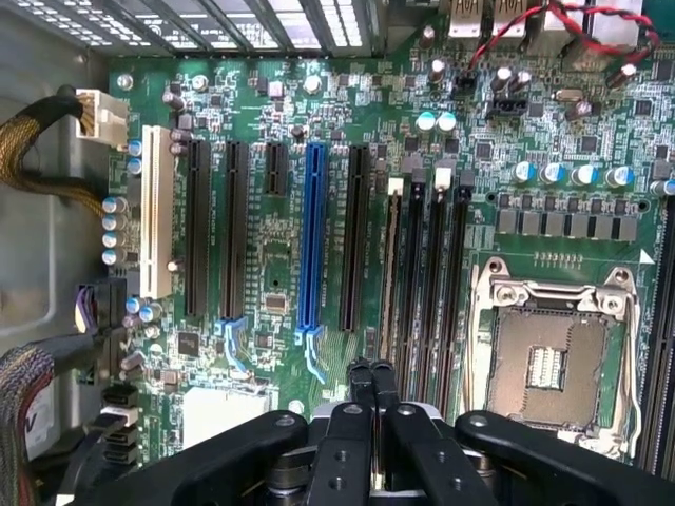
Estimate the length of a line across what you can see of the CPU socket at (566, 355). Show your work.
Physical size ≈ 7.4 cm
Edge pixels: (467, 348), (635, 360)
Size in the image = √((635 − 467)² + (360 − 348)²) = 168 px
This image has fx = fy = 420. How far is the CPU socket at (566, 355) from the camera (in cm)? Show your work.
Distance from the camera = focal length × physical size ÷ size in the image = 420 × 7.4 ÷ 168 = 18.5 cm
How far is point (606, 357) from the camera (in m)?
0.193
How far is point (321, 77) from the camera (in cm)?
20.2
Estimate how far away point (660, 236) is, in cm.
18.6
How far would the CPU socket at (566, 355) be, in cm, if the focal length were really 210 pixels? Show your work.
Distance from the camera = focal length × physical size ÷ size in the image = 210 × 7.4 ÷ 168 = 9.2 cm
